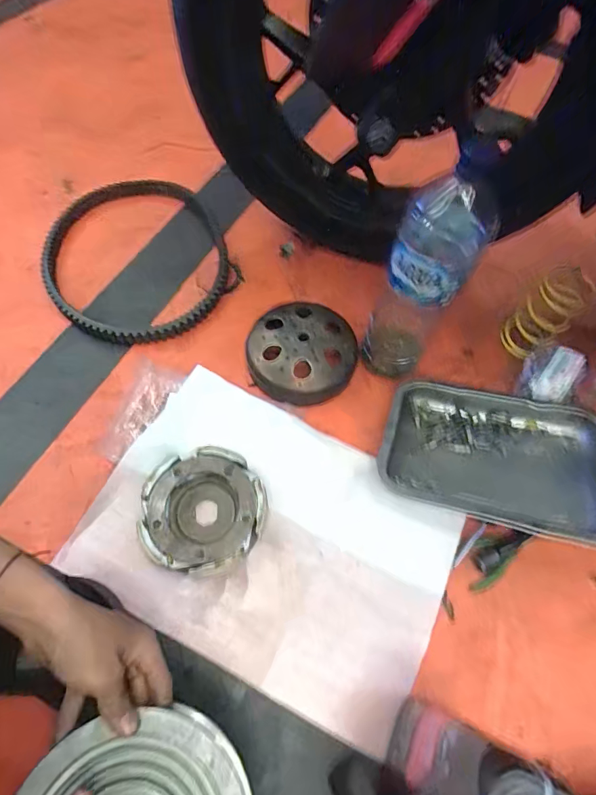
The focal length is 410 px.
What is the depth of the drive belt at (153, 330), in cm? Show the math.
Edges: (40, 262), (231, 262)
Actual size ≈ 30.6 cm
Size in pixels = 231 − 40 = 191 px
Distance from the camera = focal length × actual size ÷ size in pixels = 410 × 30.6 ÷ 191 = 65.7 cm
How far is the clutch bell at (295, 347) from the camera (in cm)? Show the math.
Edges: (245, 354), (358, 354)
Actual size ≈ 16.0 cm
Size in pixels = 358 − 245 = 113 px
Distance from the camera = focal length × actual size ÷ size in pixels = 410 × 16.0 ÷ 113 = 58.1 cm
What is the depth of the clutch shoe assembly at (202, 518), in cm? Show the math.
Edges: (140, 510), (267, 510)
Actual size ≈ 14.8 cm
Size in pixels = 267 − 140 = 127 px
Distance from the camera = focal length × actual size ÷ size in pixels = 410 × 14.8 ÷ 127 = 47.8 cm
